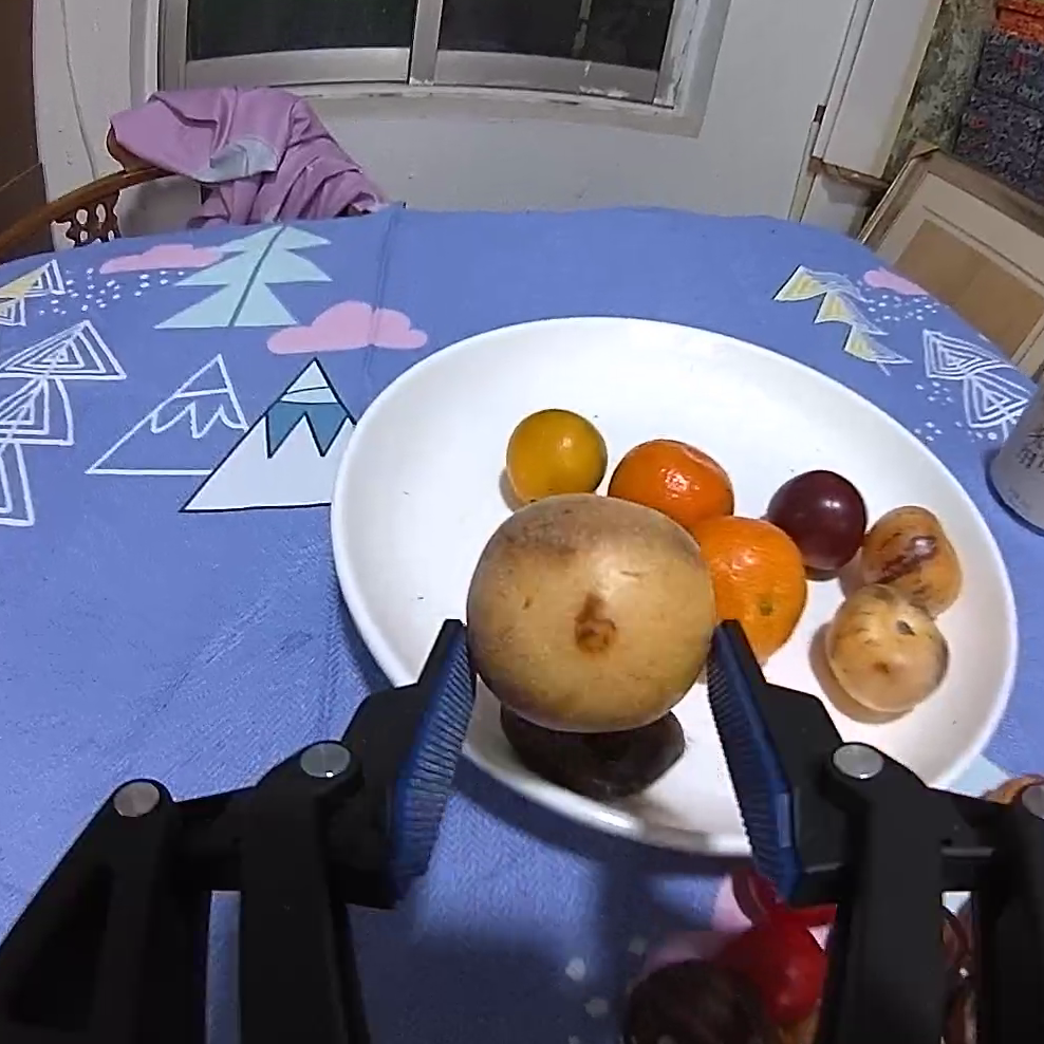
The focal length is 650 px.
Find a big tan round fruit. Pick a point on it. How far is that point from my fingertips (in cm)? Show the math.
Where the fingertips would meet: pixel (588, 648), depth ~ 13.1 cm
Big tan round fruit: pixel (590, 613), depth ~ 10.4 cm
Forward = object depth - fingertip depth = 10.4 - 13.1 = -2.7 cm
Right of the fingertips ~ 0.0 cm
Down from the fingertips ~ -1.3 cm
Total distance = sqrt(forward**2 + right**2 + down**2) = sqrt((-2.7)**2 + 0.0**2 + (-1.3)**2) = 3.0 cm
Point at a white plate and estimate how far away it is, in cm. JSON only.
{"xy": [420, 503], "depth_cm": 22.9}
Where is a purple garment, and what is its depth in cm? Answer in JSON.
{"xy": [256, 150], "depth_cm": 76.5}
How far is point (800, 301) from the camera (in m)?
0.46
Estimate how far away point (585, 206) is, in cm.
129.6
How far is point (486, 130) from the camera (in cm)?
113.9
